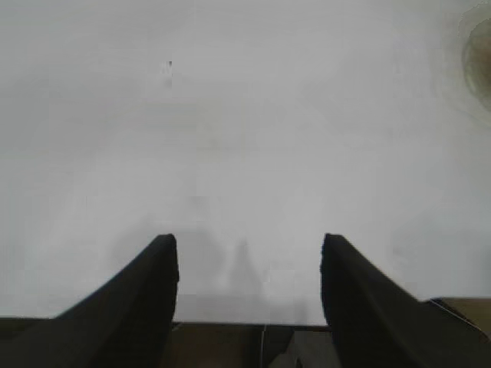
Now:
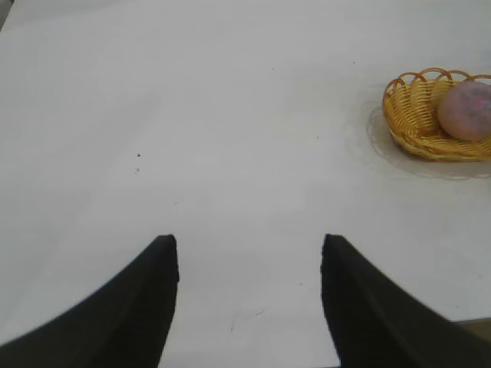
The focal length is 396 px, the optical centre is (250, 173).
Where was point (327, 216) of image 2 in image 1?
[389, 166]
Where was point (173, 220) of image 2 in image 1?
[210, 151]
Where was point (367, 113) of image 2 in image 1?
[467, 26]
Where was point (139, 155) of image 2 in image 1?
[174, 59]
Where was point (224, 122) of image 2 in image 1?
[281, 22]
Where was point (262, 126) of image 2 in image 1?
[329, 32]
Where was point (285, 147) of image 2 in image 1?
[352, 67]
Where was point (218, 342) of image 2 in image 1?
[250, 293]
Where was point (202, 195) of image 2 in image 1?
[246, 123]
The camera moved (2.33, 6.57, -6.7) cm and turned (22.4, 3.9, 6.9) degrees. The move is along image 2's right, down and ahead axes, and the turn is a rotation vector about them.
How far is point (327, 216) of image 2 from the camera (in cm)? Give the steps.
Same point in image 1: (389, 166)
Lens distortion: small
With the camera's turn undone = (389, 166) rotated by (-22.4, -3.9, -6.9) degrees = (375, 310)
Disparity in y = 310 - 216 = 94 px
Pixels from centre = 310 - 173 = 137 px
Depth = (focal length * move down - pixels from centre * move ahead) / disparity = (396 * 6.57 - 137 * (-6.7)) / 94 = (2601.72 - (-917.9)) / 94 = 3519.62 / 94 = 37.4 cm
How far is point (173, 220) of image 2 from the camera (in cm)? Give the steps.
Same point in image 1: (210, 151)
Lens distortion: small
With the camera's turn undone = (210, 151) rotated by (-22.4, -3.9, -6.9) degrees = (186, 319)
Disparity in y = 319 - 220 = 99 px
Pixels from centre = 319 - 173 = 146 px
Depth = (focal length * move down - pixels from centre * move ahead) / disparity = (396 * 6.57 - 146 * (-6.7)) / 99 = (2601.72 - (-978.2)) / 99 = 3579.92 / 99 = 36.2 cm
